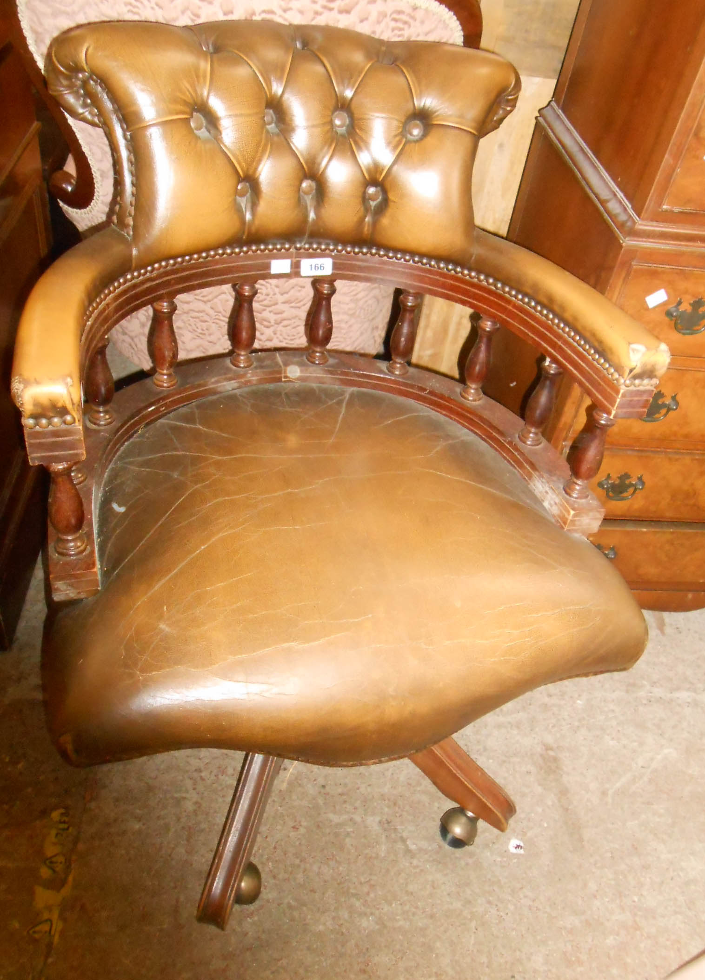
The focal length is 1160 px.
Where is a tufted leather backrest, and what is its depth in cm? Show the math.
Pixel: (284, 134)
Endpoints: (61, 103), (473, 150)
Size in the image = √((473 - 61)² + (150 - 103)²) = 415 px
True size ≈ 41.4 cm
Distance = focal length · true size / size in the image = 1160 · 41.4 / 415 = 115.7 cm
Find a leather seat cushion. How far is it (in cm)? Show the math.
Pixel: (319, 584)
Endpoints: (54, 619), (608, 565)
Size in the image = √((608 - 54)² + (619 - 565)²) = 557 px
True size ≈ 50.6 cm
Distance = focal length · true size / size in the image = 1160 · 50.6 / 557 = 105.4 cm
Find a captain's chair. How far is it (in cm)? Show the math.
Pixel: (308, 454)
Endpoints: (253, 893), (260, 22)
Size in the image = √((260 - 253)² + (893 - 22)²) = 871 px
True size ≈ 83.1 cm
Distance = focal length · true size / size in the image = 1160 · 83.1 / 871 = 110.7 cm
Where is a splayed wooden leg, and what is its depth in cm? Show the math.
Pixel: (237, 842)
Endpoints: (216, 924), (263, 756)
Size in the image = √((263 - 216)² + (924 - 756)²) = 174 px
True size ≈ 19.2 cm
Distance = focal length · true size / size in the image = 1160 · 19.2 / 174 = 128.0 cm
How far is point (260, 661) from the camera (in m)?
0.990
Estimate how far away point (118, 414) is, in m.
1.153
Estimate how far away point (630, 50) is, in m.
1.282
